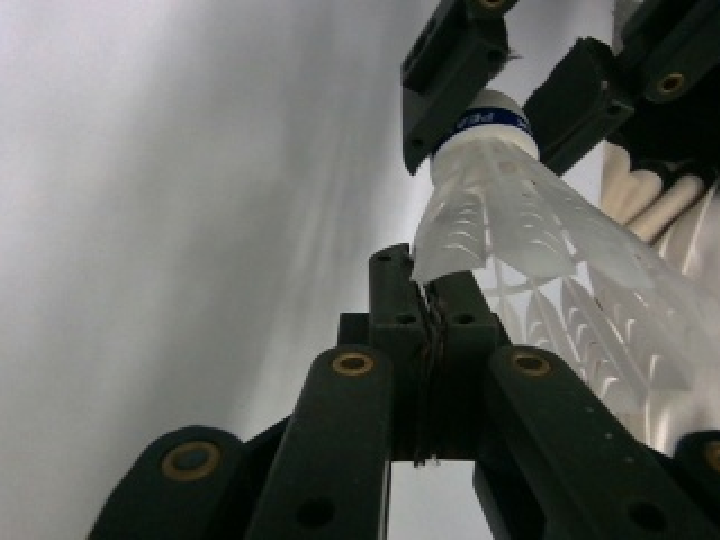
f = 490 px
* **farther object (the surface at (322, 403) | the surface at (196, 316)):** The surface at (196, 316)
* **point-to-point distance the surface at (232, 30)–the surface at (118, 442):** 16 centimetres
* **the surface at (642, 41) or the surface at (192, 415) nearer camera:** The surface at (642, 41)
* **camera depth of the surface at (232, 30):** 20 centimetres
